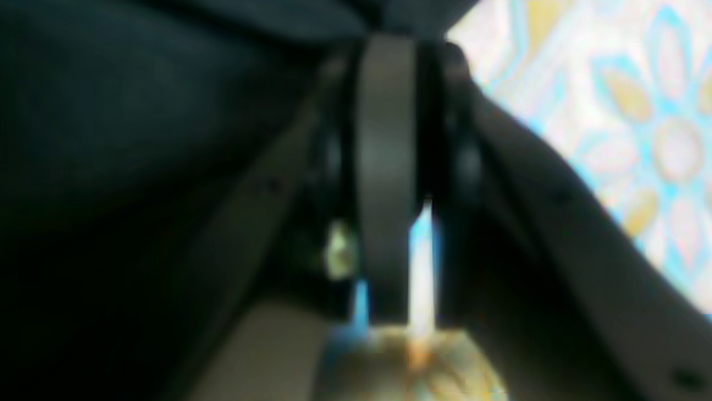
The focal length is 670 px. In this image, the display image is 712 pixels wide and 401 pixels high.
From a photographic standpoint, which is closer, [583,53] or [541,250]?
[541,250]

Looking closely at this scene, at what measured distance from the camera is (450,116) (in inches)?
3.76

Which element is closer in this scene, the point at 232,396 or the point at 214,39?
the point at 232,396

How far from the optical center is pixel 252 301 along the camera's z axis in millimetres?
70

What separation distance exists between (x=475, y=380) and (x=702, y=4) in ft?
0.381

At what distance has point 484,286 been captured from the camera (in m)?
0.091

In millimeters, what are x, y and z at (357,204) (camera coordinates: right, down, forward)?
(0, 0, 100)

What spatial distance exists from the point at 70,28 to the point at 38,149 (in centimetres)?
2.4

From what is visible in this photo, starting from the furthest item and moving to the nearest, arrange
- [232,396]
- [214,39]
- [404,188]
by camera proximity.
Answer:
1. [214,39]
2. [404,188]
3. [232,396]

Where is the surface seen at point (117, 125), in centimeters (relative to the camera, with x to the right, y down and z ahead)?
(-4.6, -1.5, 13.5)

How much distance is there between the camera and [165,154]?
0.137 meters

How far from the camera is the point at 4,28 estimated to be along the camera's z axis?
0.128m

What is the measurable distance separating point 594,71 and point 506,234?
10.4 centimetres

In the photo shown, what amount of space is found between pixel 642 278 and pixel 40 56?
0.115 meters

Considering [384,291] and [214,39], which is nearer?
[384,291]

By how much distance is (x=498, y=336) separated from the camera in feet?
0.293

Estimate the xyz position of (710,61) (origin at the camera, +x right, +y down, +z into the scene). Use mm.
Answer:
(97, -38, 173)

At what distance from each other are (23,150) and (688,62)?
160 mm

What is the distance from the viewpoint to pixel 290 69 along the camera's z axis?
0.457ft

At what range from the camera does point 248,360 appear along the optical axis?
7.2cm

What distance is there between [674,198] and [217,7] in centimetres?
12.7

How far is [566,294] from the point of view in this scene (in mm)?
67

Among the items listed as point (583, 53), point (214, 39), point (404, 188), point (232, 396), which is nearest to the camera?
point (232, 396)
